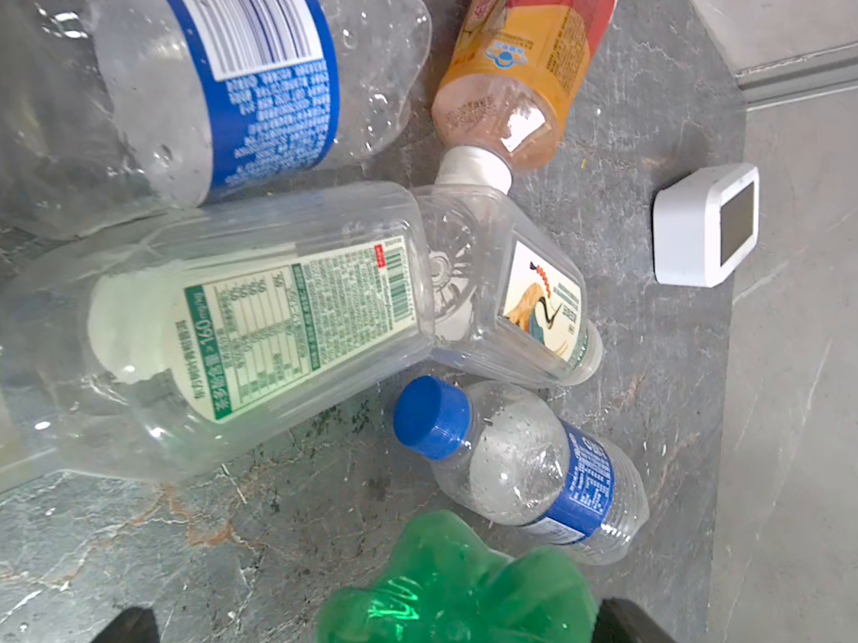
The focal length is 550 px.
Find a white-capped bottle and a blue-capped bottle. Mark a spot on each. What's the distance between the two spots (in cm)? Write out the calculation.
White-capped bottle: at (177, 336), depth ≈ 11.8 cm
Blue-capped bottle: at (552, 482), depth ≈ 24.0 cm
Offset in the image plane ≈ 13.4 cm
Depth offset = 24.0 − 11.8 = 12.2 cm
Total distance = √(offset in the image plane² + depth offset²) = √(13.4² + 12.2²) = 18.1 cm
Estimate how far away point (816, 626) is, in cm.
59.4
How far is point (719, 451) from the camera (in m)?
0.617
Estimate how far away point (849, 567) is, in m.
0.581
